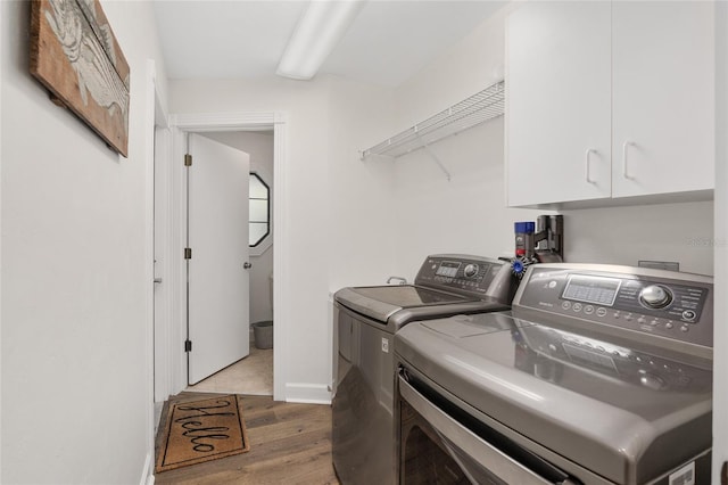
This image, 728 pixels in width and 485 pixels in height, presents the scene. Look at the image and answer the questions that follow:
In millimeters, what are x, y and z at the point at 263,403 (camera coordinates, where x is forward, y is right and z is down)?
(2545, -735, 1175)

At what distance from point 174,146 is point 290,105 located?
939 mm

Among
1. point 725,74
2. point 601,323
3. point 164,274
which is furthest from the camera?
point 164,274

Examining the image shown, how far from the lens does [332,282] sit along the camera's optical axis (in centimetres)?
260

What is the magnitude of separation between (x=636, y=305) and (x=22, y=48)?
58.5 inches

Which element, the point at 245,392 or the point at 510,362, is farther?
the point at 245,392

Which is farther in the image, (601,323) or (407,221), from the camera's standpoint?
(407,221)

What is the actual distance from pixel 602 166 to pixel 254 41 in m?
2.10

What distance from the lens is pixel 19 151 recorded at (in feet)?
1.95

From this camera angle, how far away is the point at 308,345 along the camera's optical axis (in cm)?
262

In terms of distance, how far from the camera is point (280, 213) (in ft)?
8.57

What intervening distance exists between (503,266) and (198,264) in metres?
2.41

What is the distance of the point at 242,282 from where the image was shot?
3.39 meters

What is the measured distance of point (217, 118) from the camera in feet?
8.66

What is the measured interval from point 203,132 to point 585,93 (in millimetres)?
2912

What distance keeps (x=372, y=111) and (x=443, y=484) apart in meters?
2.49

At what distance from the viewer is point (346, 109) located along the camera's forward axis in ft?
8.75

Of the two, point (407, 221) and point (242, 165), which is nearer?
point (407, 221)

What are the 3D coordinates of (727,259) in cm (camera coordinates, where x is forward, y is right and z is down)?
(41, 42, 2)

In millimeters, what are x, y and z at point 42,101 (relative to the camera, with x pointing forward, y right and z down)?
(674, -621, -272)

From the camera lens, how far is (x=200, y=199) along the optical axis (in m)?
2.90

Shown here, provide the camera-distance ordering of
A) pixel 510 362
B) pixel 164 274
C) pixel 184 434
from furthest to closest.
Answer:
pixel 164 274 → pixel 184 434 → pixel 510 362

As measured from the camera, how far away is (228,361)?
3.19m
